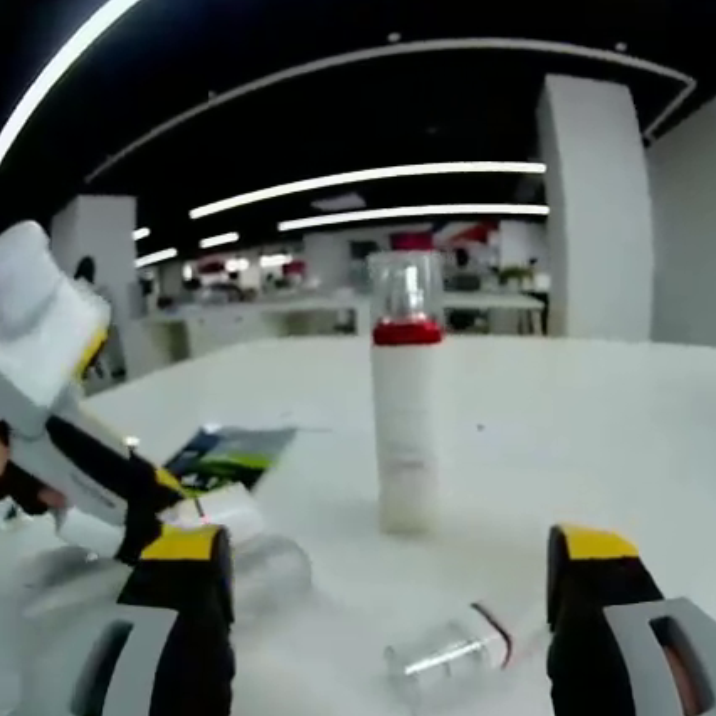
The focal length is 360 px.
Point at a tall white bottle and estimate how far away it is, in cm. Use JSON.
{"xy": [409, 335], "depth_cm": 18.1}
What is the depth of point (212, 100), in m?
2.048
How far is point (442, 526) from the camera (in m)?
0.222
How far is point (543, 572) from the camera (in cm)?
17.0
